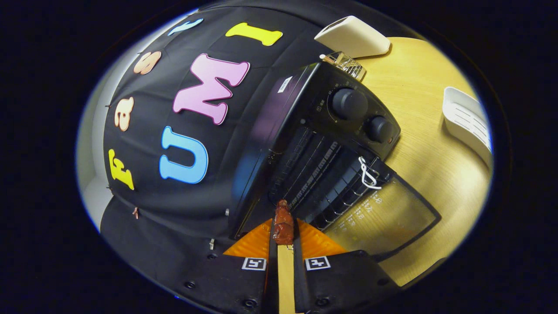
Tell me which of the point at [345, 66] and the black toaster oven at pixel [331, 131] sits nearer to the lens.
The nearer one is the black toaster oven at pixel [331, 131].
Need the closer of the point at [299, 66] and the point at [328, 74] to the camera.
the point at [328, 74]
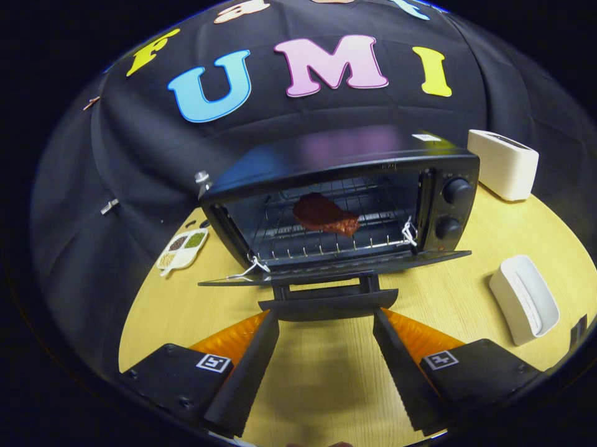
Tell me which of the point at [172, 169] and the pale wooden round table at pixel [467, 297] sits nearer to the lens.
The nearer one is the pale wooden round table at pixel [467, 297].
Need the closer of the point at [279, 230] and the point at [298, 338] to the camera.
the point at [298, 338]
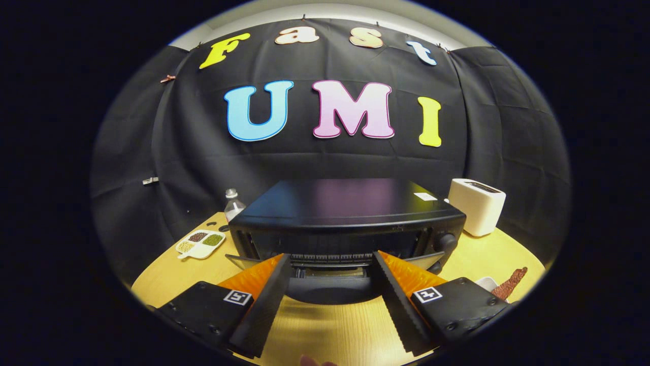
Tell me which of the black toaster oven at pixel [351, 209] and the white divided dish at pixel [201, 244] sits nearer to the lens.
The nearer one is the black toaster oven.
Need the closer of the point at [454, 155] and the point at [414, 283] to the camera.
the point at [414, 283]
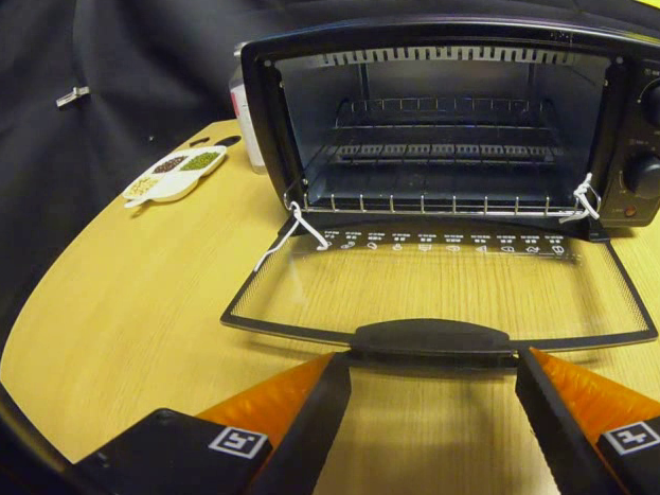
Tell me which of the point at [340, 214] and the toaster oven at pixel [474, 125] sits nearer to the lens.
The nearer one is the point at [340, 214].
Need the closer of the point at [538, 170] and the point at [587, 398] to the camera.
the point at [587, 398]
